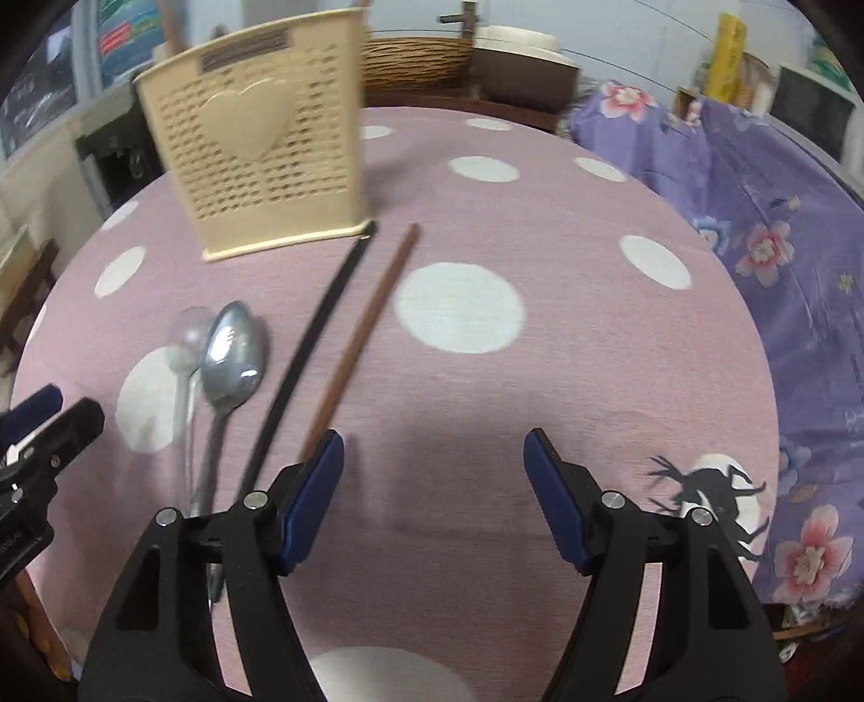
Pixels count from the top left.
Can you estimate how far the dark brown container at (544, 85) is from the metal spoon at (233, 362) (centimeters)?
71.1 centimeters.
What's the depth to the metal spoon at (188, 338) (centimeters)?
14.8 centimeters.
